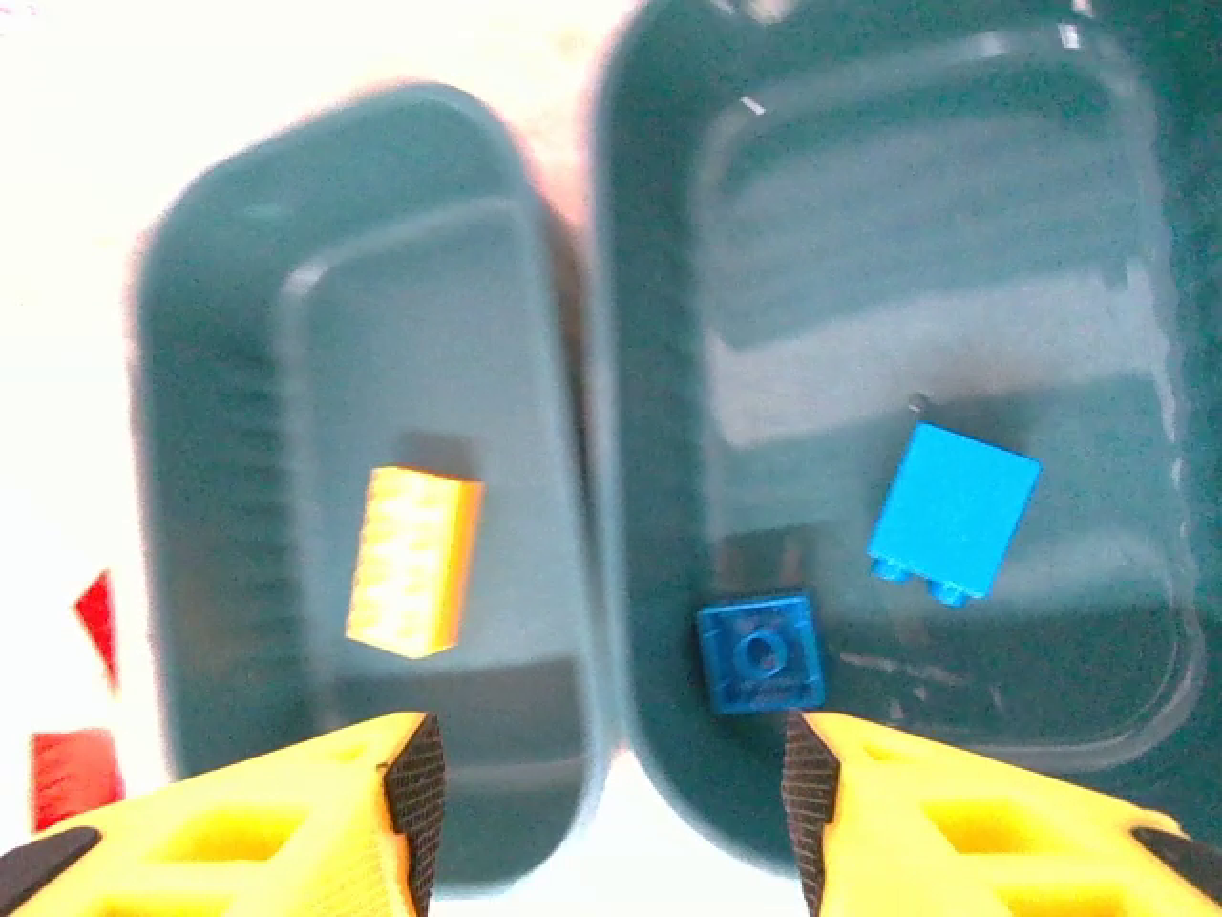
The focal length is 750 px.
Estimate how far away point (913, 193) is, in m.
0.234
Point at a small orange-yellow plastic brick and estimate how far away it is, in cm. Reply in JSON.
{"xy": [417, 535], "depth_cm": 27.0}
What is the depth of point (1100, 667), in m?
0.211
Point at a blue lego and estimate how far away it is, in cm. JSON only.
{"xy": [961, 491], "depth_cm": 19.8}
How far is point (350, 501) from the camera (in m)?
0.306
